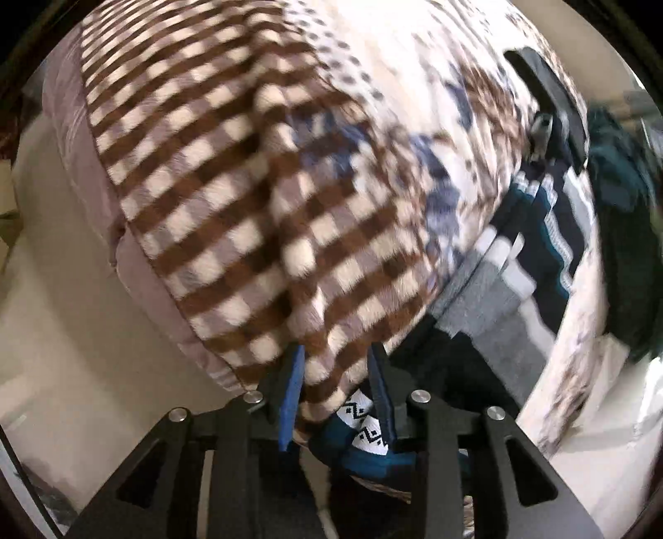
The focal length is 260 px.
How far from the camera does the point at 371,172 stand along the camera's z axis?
165mm

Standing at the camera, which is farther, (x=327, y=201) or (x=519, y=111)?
(x=519, y=111)

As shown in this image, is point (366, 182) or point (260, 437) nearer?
point (260, 437)

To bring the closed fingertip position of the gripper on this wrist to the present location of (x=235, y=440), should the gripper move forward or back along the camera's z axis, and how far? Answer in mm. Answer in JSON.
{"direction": "back", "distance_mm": 73}

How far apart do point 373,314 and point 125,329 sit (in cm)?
78.8

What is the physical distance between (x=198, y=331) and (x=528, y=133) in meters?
0.498

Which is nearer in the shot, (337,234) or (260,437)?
(260,437)

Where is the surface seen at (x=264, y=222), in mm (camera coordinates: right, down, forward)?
(-40, -35, 145)

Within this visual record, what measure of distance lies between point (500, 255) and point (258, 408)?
21.2 centimetres

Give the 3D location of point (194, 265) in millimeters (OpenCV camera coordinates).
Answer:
(-83, -10, 138)

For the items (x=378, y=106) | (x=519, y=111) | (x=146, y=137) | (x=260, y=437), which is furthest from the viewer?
(x=519, y=111)

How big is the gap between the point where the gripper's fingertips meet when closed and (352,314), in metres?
0.043

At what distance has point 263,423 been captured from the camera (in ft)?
0.225

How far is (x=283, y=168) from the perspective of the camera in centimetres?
13.4

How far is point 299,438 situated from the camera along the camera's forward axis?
6.77 inches

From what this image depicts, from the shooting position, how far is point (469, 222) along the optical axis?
20.2cm

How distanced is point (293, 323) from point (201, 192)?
99 millimetres

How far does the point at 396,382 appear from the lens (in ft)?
0.283

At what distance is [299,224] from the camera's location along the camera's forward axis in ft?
0.459

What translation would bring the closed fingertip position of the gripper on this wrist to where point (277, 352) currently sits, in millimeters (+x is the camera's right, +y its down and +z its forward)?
(-36, 12, 30)

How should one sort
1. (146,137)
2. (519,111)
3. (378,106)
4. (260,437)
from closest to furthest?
1. (260,437)
2. (146,137)
3. (378,106)
4. (519,111)

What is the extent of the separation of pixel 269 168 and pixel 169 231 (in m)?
0.072

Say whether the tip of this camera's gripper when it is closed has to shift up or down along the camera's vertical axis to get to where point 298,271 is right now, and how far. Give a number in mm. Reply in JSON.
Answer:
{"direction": "up", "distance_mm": 40}

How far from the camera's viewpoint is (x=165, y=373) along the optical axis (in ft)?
2.066

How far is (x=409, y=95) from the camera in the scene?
0.175m

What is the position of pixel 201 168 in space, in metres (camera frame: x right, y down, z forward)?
(-0.079, -0.068, 0.129)

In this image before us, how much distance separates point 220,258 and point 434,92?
9.67 inches
